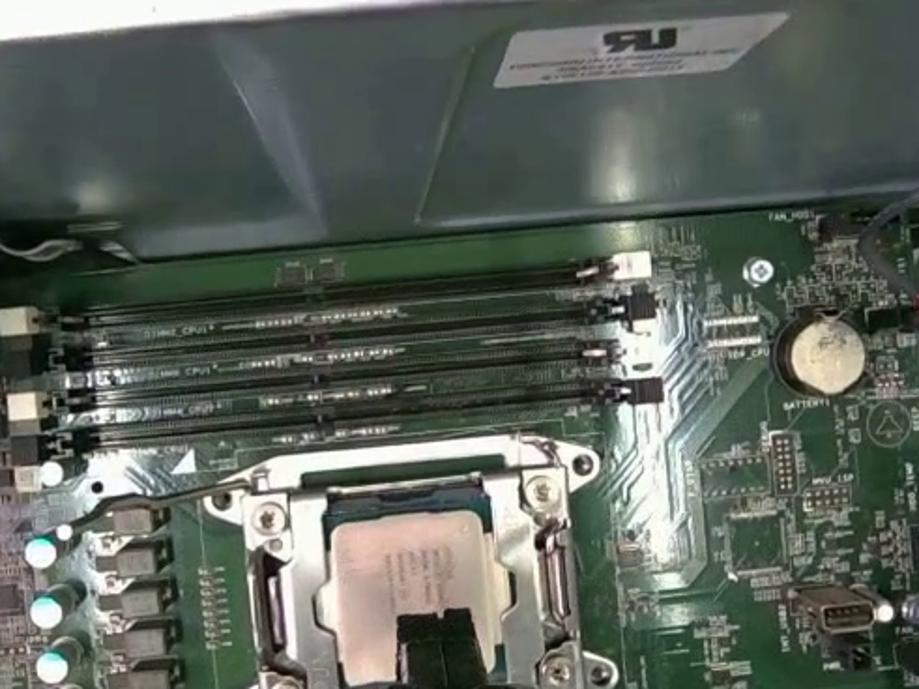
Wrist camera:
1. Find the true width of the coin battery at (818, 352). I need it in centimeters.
2.3 centimeters
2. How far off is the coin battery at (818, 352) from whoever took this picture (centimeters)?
19.2 centimeters
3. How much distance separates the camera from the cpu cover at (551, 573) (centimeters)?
18.9 centimeters
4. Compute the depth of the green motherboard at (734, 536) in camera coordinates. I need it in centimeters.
19.7 centimeters
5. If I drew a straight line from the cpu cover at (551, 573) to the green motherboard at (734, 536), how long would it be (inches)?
2.0 inches
